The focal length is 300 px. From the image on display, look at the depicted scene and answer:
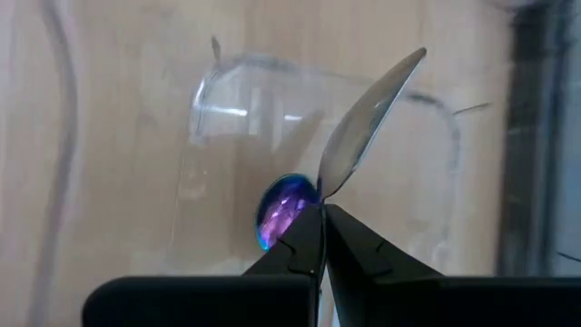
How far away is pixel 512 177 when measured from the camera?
0.581 ft

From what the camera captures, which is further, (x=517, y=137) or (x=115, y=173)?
(x=517, y=137)

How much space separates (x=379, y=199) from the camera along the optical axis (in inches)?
6.26

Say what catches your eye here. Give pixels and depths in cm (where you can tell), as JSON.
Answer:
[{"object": "purple handle", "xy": [281, 207], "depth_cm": 13.4}, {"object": "silver spoon", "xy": [363, 123]}, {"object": "clear plastic container", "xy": [205, 110]}]

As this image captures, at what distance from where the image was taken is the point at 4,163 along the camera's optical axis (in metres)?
0.121

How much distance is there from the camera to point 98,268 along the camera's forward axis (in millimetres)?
129

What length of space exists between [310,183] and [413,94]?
0.079 m

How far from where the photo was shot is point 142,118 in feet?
0.436

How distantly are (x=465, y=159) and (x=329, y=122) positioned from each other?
8.6cm

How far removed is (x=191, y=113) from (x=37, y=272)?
94 mm

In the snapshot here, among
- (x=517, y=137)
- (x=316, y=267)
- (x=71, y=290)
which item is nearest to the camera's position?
(x=316, y=267)

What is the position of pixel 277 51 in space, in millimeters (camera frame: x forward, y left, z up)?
(146, 7, 57)

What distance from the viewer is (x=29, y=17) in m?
0.123

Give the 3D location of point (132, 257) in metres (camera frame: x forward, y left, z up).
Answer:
(0.132, 0.073, -0.042)

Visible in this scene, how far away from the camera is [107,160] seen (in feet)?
0.425

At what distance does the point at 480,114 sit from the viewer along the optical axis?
0.173 meters

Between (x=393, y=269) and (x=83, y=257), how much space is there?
133 mm

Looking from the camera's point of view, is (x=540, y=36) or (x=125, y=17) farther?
(x=540, y=36)
